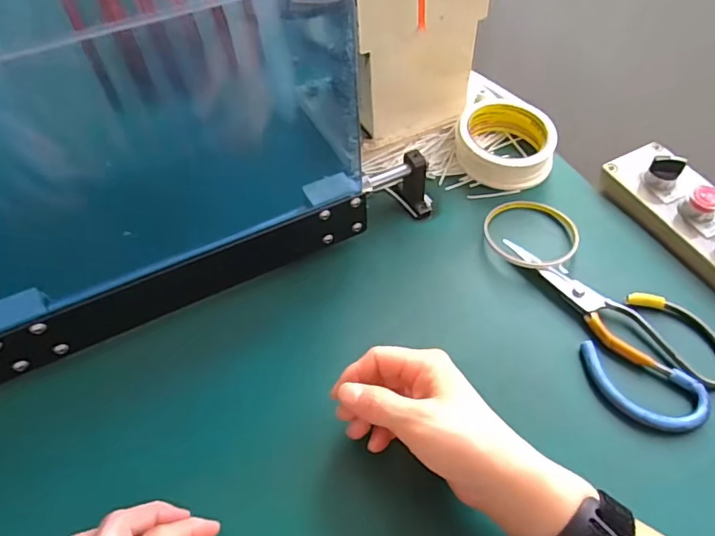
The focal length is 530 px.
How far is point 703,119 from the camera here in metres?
1.01

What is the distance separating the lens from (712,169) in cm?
102.9

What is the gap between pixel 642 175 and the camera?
1.565 feet

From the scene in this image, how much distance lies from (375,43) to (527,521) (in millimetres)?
374

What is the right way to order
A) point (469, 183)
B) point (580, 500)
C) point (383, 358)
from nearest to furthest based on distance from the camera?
point (580, 500), point (383, 358), point (469, 183)

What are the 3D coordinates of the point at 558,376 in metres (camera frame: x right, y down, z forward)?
(0.156, 0.084, 0.398)

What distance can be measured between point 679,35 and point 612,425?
0.99m

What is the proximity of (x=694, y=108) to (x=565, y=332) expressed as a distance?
891mm

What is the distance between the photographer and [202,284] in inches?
17.36

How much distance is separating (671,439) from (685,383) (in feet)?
0.14

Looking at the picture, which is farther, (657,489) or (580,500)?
(657,489)

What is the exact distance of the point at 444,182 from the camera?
19.66 inches

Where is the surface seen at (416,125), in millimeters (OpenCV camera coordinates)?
(61, -143, 530)

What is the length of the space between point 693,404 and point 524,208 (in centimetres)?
21.1

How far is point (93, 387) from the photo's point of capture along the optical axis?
0.40m

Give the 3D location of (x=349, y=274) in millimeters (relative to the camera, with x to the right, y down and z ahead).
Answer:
(-6, 5, 450)

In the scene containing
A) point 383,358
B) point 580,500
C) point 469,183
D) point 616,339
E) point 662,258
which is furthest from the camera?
point 469,183

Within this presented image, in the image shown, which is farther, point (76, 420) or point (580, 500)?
point (76, 420)

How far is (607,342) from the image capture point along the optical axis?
0.39 m

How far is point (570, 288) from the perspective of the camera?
41.4 cm

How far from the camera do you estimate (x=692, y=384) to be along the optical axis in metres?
0.36

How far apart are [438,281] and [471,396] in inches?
6.27

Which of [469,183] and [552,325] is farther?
[469,183]
